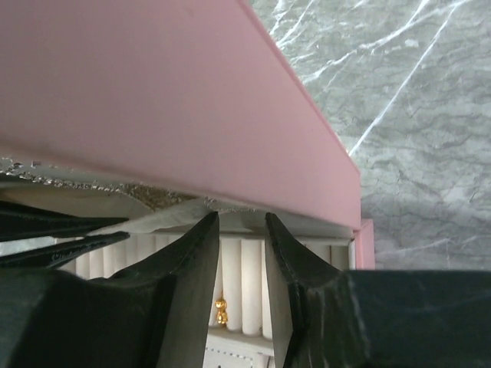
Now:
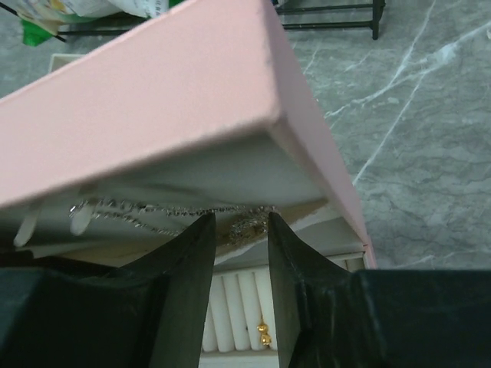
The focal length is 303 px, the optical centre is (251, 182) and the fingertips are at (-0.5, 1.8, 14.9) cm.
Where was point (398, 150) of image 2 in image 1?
[413, 107]
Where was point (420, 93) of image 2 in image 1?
[448, 33]
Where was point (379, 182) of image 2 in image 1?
[387, 147]
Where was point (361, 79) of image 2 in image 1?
[373, 17]
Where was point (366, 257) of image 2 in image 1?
[353, 246]
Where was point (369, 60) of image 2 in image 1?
out of view
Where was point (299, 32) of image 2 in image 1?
out of view
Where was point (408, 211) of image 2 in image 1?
[421, 184]
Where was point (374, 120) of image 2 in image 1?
[386, 70]
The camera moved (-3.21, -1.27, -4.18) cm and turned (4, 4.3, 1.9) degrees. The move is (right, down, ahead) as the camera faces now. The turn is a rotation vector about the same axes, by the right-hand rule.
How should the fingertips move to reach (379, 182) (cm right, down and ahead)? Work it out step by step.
Match in image 1: (387, 147)
Lens distortion: small
With the camera's turn undone = (387, 147) rotated by (-4, -4.3, -1.9) degrees = (359, 165)
Shift in x = 359 − 379 = -20 px
Pixels from centre = 359 − 251 = 108 px
Depth = (focal length × move right − pixels from centre × move ahead) ÷ shift = (303 × (-3.21) − 108 × (-4.18)) ÷ (-20) = (-972.63 − (-451.44)) ÷ (-20) = -521.19 ÷ (-20) = 26.1 cm
Right of the camera = (x − centre x) × depth ÷ focal length = (379 − 251) × 26.1 ÷ 303 = 11.0 cm
Down from the camera = (y − centre y) × depth ÷ focal length = (182 − 182) × 26.1 ÷ 303 = 0.0 cm
From the fingertips = (right, down, depth) − fingertips = (11.0, 0.0, 26.1) − (-0.5, 1.8, 14.9) = (11.5, -1.8, 11.2) cm
Between the fingers? no
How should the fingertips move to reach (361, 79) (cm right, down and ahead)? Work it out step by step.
Match in image 1: (373, 17)
Lens distortion: small
With the camera's turn undone = (373, 17) rotated by (-4, -4.3, -1.9) degrees = (339, 44)
Shift in y = 44 − 79 = -35 px
Pixels from centre = 44 − 182 = -138 px
Depth = (focal length × move down − pixels from centre × move ahead) ÷ shift = (303 × (-1.27) − (-138) × (-4.18)) ÷ (-35) = (-384.81 − 576.84) ÷ (-35) = -961.65 ÷ (-35) = 27.5 cm
Right of the camera = (x − centre x) × depth ÷ focal length = (361 − 251) × 27.5 ÷ 303 = 10.0 cm
Down from the camera = (y − centre y) × depth ÷ focal length = (79 − 182) × 27.5 ÷ 303 = -9.3 cm
From the fingertips = (right, down, depth) − fingertips = (10.0, -9.3, 27.5) − (-0.5, 1.8, 14.9) = (10.5, -11.1, 12.6) cm
Between the fingers? no
